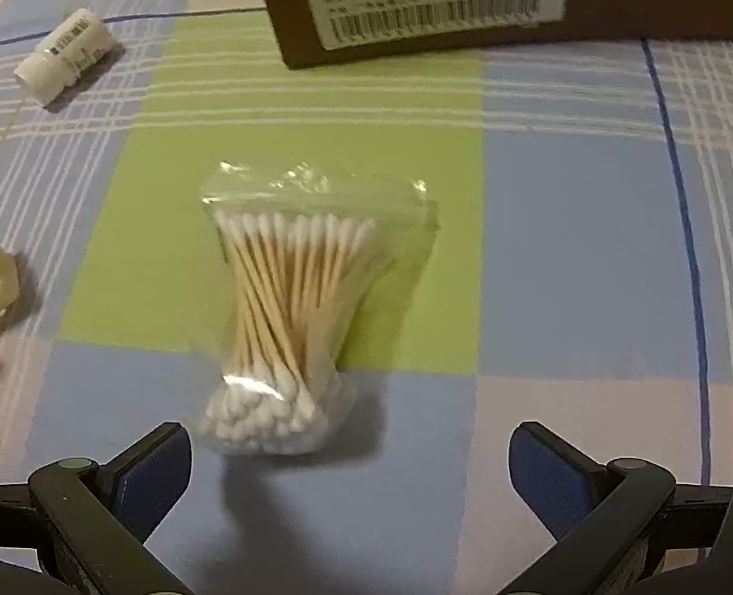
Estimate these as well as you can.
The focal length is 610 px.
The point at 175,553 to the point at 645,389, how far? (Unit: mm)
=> 150 millimetres
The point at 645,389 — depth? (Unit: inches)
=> 6.8 inches
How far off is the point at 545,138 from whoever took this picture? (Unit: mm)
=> 216 millimetres
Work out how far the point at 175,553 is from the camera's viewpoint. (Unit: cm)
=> 16.7 centimetres
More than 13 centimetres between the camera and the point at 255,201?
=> Yes
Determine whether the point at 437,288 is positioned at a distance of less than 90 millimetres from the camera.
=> No
